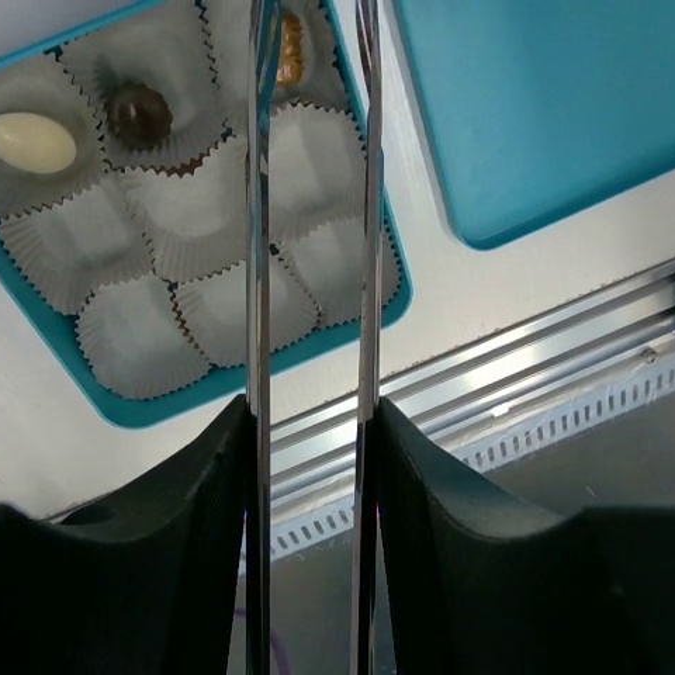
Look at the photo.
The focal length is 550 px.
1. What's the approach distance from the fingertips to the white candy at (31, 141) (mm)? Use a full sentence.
The gripper's remaining advance to be level with the white candy at (31, 141) is 157 mm.
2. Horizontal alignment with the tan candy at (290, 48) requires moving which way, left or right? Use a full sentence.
To bring the tool in line with the tan candy at (290, 48), nudge it left.
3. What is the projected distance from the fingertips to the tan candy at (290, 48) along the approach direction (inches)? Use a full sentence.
Moving straight along its axis, the tool tip reaches the level of the tan candy at (290, 48) after 7.6 in.
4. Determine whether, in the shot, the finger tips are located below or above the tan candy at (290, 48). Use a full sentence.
In the shot, the finger tips are below the tan candy at (290, 48).
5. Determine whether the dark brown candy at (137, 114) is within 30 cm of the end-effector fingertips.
yes
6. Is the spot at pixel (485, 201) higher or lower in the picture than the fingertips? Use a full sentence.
The spot at pixel (485, 201) is higher in the picture.
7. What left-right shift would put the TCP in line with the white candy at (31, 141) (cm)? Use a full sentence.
To be in line with the white candy at (31, 141), the fingertips should slide 13.3 cm left.
